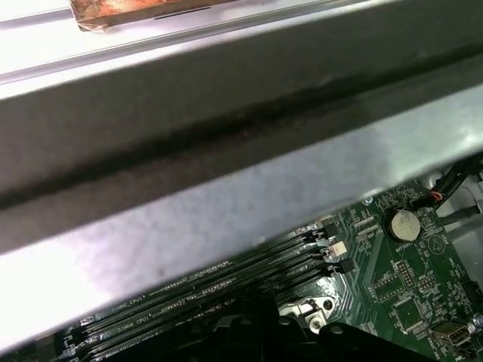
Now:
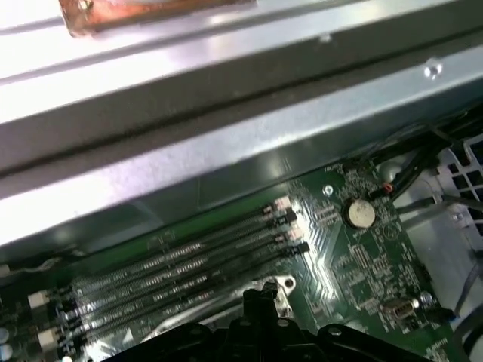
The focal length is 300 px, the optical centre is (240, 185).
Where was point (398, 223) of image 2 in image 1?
[444, 236]
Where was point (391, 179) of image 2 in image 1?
[431, 185]
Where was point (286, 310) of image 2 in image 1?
hidden
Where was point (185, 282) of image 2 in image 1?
[211, 306]
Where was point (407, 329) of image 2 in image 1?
[461, 357]
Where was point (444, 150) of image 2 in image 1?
out of view
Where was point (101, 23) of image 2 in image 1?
[113, 14]
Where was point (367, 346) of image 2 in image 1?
on the gripper
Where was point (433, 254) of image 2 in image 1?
[480, 269]
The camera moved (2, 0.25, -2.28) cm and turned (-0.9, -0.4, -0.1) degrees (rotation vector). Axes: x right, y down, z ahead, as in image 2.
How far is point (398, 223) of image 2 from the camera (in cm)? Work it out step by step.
In image 1: (444, 236)
Lens distortion: small
Corrected for the turn = (444, 236) rotated by (0.9, 0.4, 0.1) degrees = (446, 232)
Disparity in x = 446 - 398 = 48 px
Pixels from centre = 446 - 240 = 206 px
Depth = (focal length * move right - pixels from centre * move ahead) / disparity = (300 * 2 - 206 * (-2.28)) / 48 = (600 - (-469.68)) / 48 = 1069.68 / 48 = 22.3 cm
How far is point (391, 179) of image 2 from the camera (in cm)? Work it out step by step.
In image 1: (431, 185)
Lens distortion: small
Corrected for the turn = (431, 185) rotated by (0.9, 0.4, 0.1) degrees = (434, 181)
Disparity in x = 434 - 391 = 43 px
Pixels from centre = 434 - 240 = 194 px
Depth = (focal length * move right - pixels from centre * move ahead) / disparity = (300 * 2 - 194 * (-2.28)) / 43 = (600 - (-442.32)) / 43 = 1042.32 / 43 = 24.2 cm
